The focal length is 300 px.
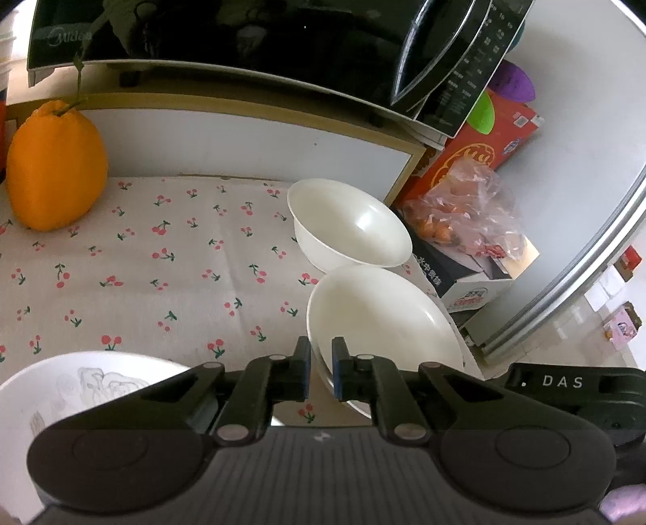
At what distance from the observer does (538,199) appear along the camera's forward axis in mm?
532

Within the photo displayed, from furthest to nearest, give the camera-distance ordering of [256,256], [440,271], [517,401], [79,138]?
[440,271] → [256,256] → [79,138] → [517,401]

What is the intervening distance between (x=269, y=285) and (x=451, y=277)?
0.370m

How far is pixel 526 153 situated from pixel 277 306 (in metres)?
0.677

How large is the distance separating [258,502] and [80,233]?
229 millimetres

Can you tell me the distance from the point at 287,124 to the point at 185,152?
108 millimetres

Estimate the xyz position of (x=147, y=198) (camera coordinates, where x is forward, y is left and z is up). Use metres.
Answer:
(0.225, 0.151, 0.066)

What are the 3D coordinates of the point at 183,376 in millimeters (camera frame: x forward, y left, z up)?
(81, 42, -31)

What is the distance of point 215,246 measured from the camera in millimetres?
222

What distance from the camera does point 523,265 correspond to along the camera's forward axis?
0.581 metres

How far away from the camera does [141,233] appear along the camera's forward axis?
0.656 feet

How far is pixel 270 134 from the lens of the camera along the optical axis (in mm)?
285

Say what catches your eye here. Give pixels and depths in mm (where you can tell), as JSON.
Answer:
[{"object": "patterned bowl", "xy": [81, 387], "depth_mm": 90}, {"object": "cherry-print cloth", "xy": [153, 258], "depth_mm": 191}, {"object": "black microwave", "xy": [242, 36], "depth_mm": 165}, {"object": "orange fruit", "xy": [56, 165]}]

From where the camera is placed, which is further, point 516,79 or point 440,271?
point 440,271

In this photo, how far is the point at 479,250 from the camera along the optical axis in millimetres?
511

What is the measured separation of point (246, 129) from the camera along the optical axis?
0.269 m

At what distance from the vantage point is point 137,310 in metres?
0.161

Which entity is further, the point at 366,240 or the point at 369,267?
the point at 366,240
